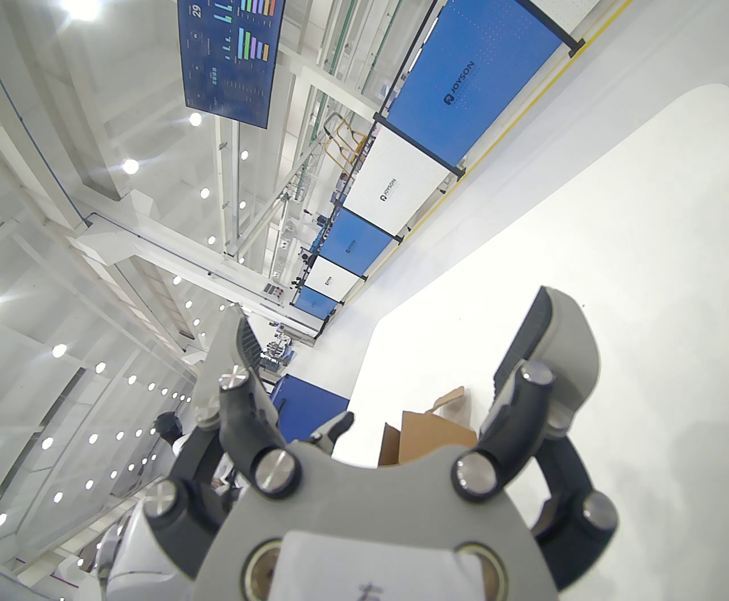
Find the depth of the spot at pixel (171,97). Roughly is fine. Write numbers in words.
twelve feet
I'd like the distance from the camera to the spot at pixel (461,219). Roughly is fine. Write numbers in words.
nine feet
Can you see whether the spot at pixel (311,216) or the spot at pixel (443,97) is farther from the camera?
the spot at pixel (311,216)
